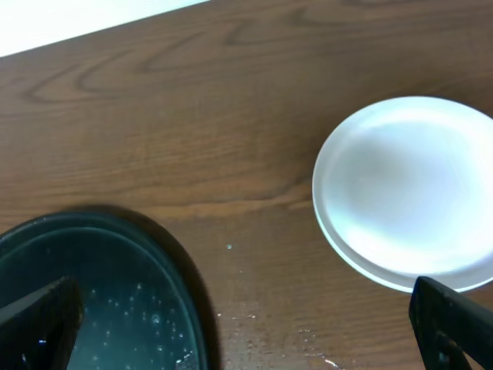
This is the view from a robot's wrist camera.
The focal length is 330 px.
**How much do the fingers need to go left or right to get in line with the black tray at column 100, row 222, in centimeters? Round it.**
left by 16

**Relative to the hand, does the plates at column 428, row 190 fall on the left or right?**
right

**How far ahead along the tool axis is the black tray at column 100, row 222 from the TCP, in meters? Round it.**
0.25

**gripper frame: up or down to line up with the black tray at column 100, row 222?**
down

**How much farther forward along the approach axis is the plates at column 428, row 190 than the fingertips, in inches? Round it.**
9

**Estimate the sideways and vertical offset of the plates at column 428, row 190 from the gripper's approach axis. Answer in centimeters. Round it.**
right by 18 and down by 7

